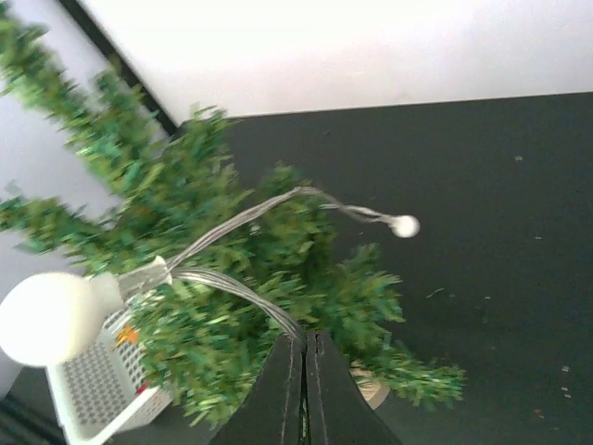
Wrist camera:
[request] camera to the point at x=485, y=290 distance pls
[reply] 46.3 centimeters
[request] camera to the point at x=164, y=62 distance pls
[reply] 83.5 centimeters
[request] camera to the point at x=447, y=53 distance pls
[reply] 59.9 centimeters
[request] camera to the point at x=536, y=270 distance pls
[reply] 45.5 centimeters
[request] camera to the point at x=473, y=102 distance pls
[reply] 64.8 centimeters
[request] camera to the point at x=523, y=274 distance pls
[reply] 45.7 centimeters
